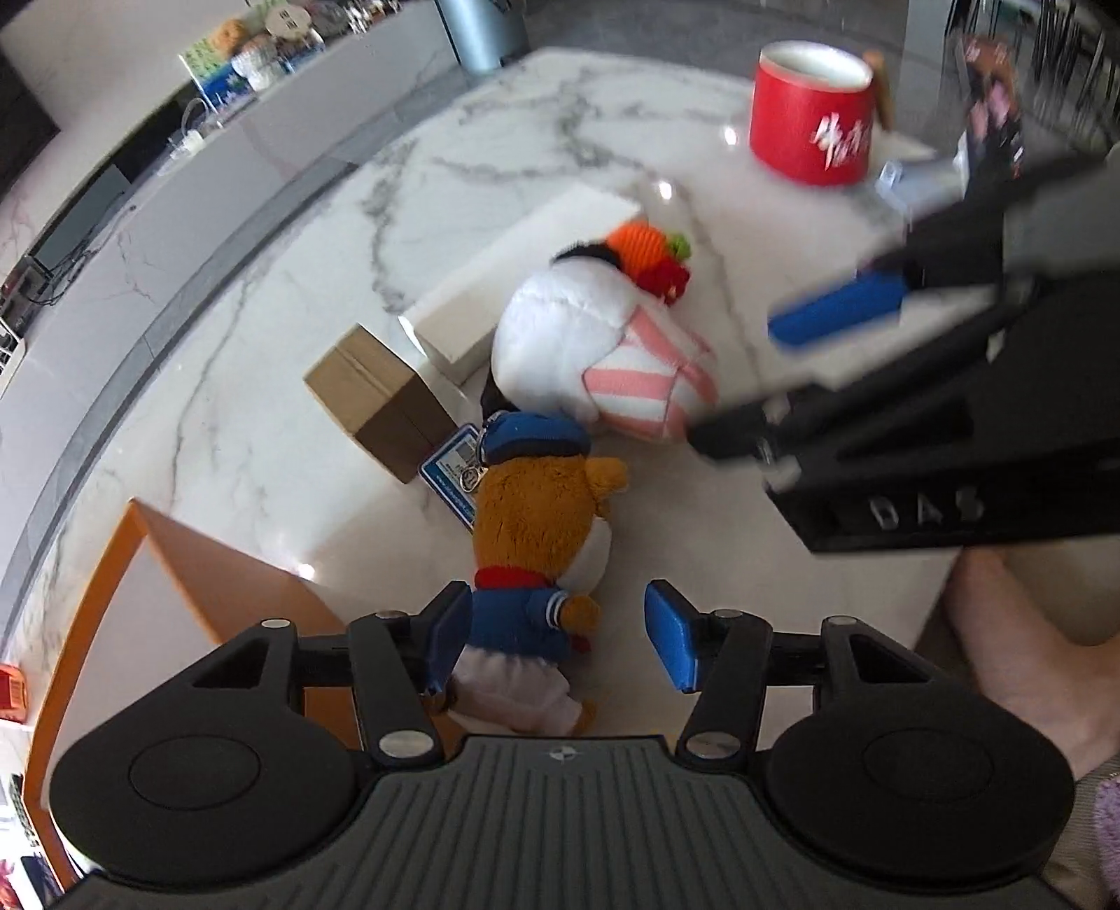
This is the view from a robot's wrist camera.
### To grasp the box at <375, 396>, what opening width is needed?
(A) 4 cm
(B) 7 cm
(A) 4 cm

### Estimate the camera's range to the red cup.
(A) 24 cm
(B) 40 cm
(C) 68 cm
(D) 14 cm
(A) 24 cm

### Guess how far the box at <375, 396> is from the lens.
(A) 11 cm
(B) 23 cm
(B) 23 cm

### Calculate the distance from the red cup at <814, 93> to the box at <375, 396>.
(A) 32 cm
(B) 46 cm
(A) 32 cm

